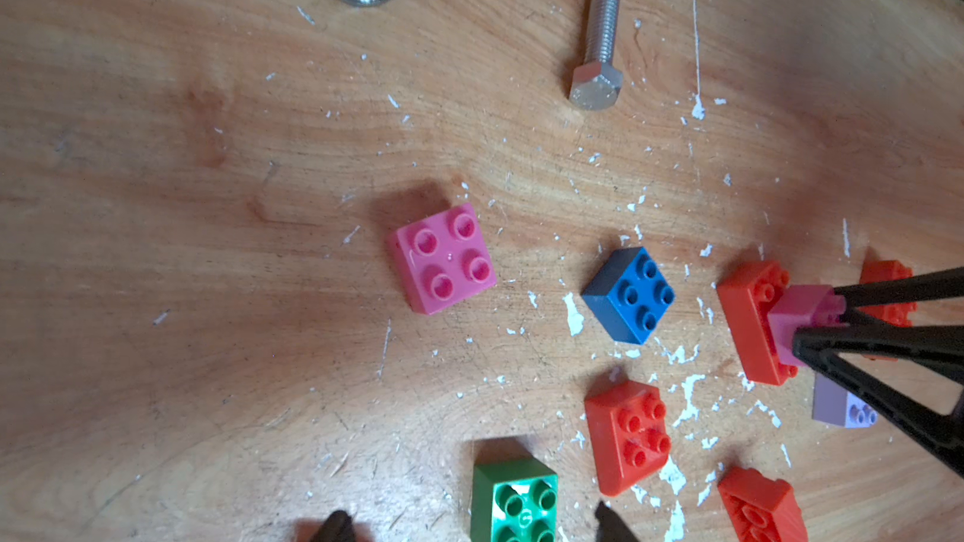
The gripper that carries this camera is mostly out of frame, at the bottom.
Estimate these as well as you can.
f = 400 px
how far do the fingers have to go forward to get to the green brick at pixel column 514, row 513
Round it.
roughly 4 centimetres

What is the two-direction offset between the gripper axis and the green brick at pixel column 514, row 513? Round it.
right: 2 centimetres / down: 5 centimetres

